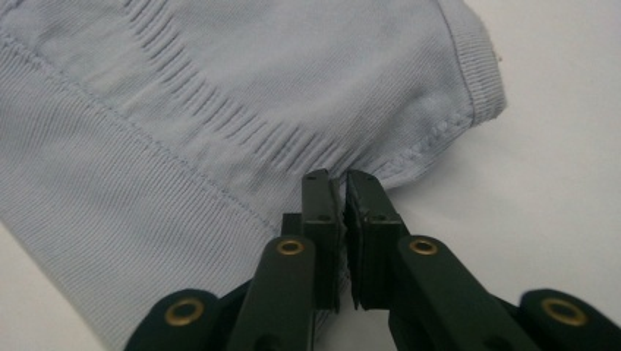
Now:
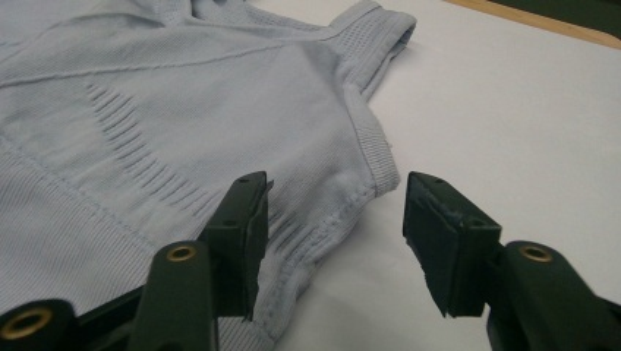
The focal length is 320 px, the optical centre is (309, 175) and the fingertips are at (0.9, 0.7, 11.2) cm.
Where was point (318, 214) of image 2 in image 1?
[394, 145]
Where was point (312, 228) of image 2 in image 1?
[385, 161]
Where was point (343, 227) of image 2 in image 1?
[424, 162]
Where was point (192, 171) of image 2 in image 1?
[247, 95]
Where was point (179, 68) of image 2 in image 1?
out of view
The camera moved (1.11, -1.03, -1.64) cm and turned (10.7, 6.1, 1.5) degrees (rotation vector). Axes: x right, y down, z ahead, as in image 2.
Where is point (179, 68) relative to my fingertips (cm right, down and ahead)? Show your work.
Match in image 1: out of view, so can't triangulate
Estimated depth ≈ 21.9 cm
Right of the camera = (x − centre x) × depth / focal length = (179 − 309) × 21.9 / 320 = -8.9 cm
Down from the camera = (y − centre y) × depth / focal length = (68 − 175) × 21.9 / 320 = -7.3 cm
Offset = (right, down, depth) − fingertips = (-8.9, -7.3, 21.9) − (0.9, 0.7, 11.2) = (-9.8, -8.0, 10.7) cm
Between the fingers? no
